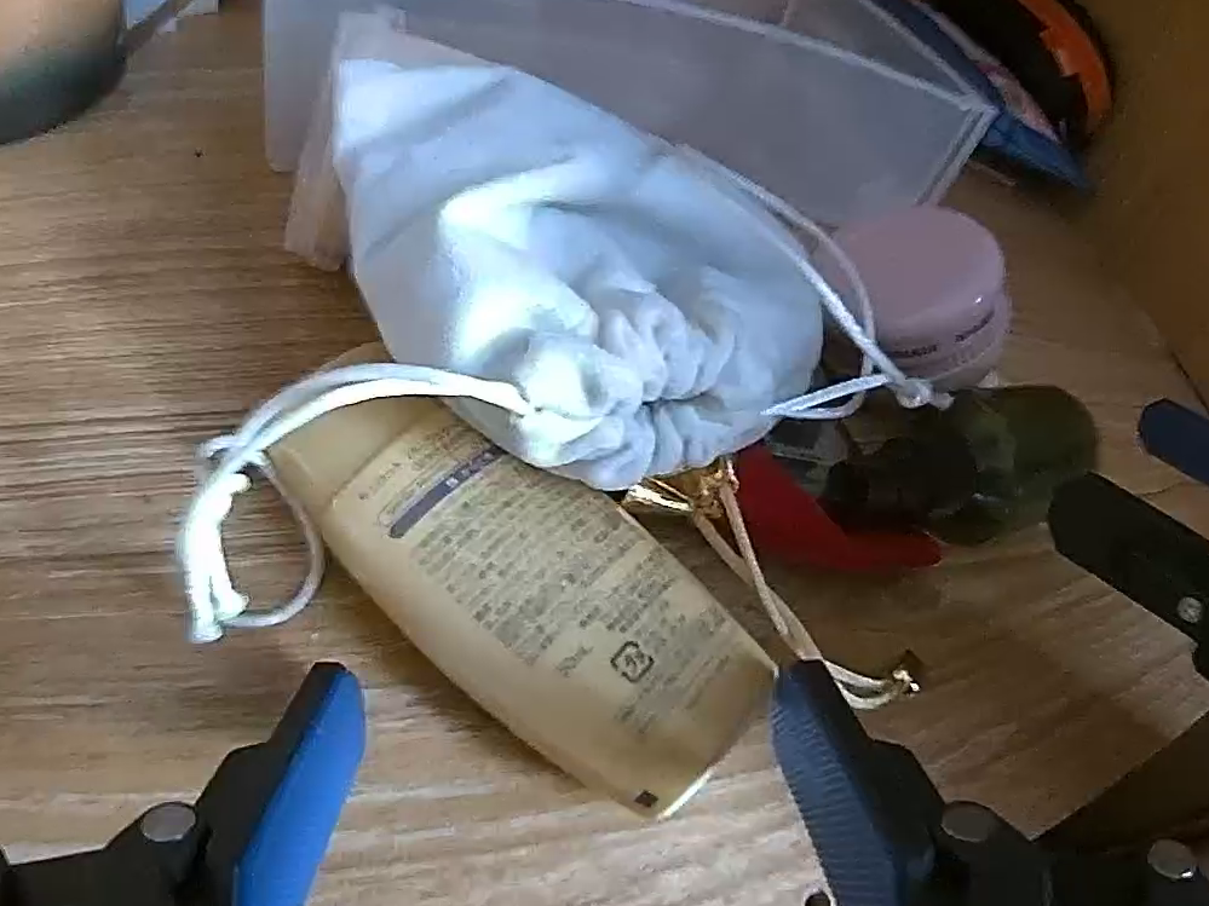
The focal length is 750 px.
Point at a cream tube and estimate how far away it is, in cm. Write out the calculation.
Pixel: (536, 596)
Edges: (438, 670), (600, 495)
Apparent size = sqrt((600 - 438)^2 + (670 - 495)^2) = 238 px
Physical size: about 4.5 cm
Distance = focal length * physical size / apparent size = 750 * 4.5 / 238 = 14.2 cm
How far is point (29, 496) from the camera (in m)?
0.14
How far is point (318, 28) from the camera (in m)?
0.17
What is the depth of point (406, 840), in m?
0.13
